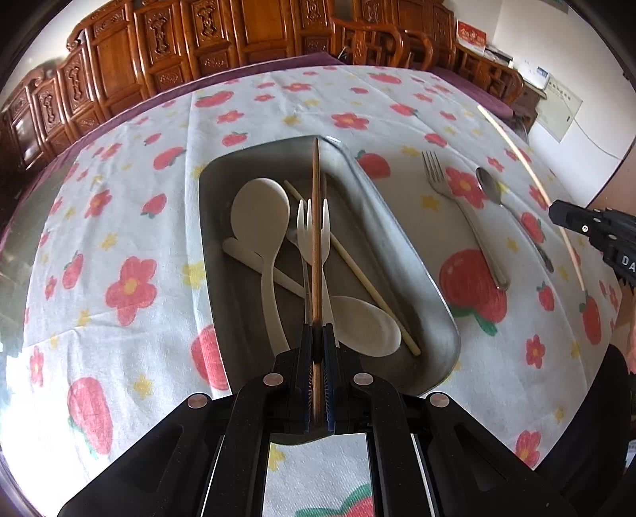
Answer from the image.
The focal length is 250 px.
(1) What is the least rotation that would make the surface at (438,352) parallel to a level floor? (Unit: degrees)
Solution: 90 deg
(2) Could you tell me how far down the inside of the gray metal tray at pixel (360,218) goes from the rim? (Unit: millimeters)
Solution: 51 mm
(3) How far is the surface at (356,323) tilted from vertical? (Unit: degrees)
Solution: 78 deg
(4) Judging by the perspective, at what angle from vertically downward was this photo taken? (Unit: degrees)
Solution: 30 deg
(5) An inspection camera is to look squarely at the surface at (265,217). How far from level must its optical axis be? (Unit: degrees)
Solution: 61 deg
